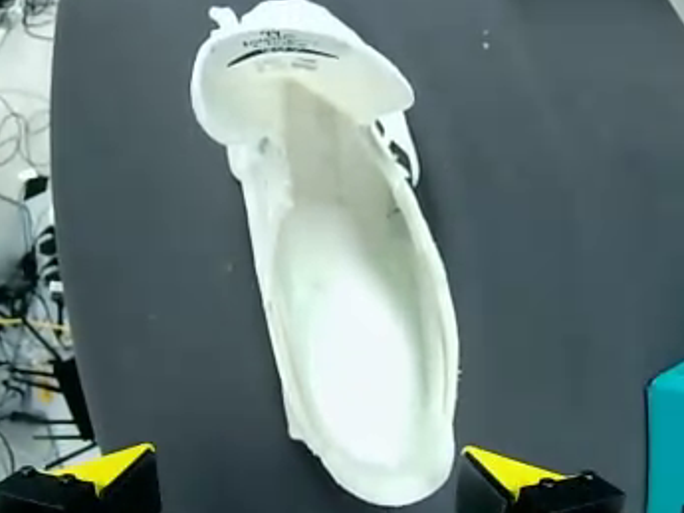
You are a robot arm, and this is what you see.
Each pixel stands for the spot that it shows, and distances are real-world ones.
The segment joining the spot at [151, 70] and the spot at [20, 62] has a length of 56.1 inches.
The z-distance from the camera to the spot at [151, 70] is 10.9 inches.
The spot at [544, 195] has a depth from the camera of 10.9 inches.
Along the camera's viewing axis, the spot at [20, 62] is 42.6 inches out.
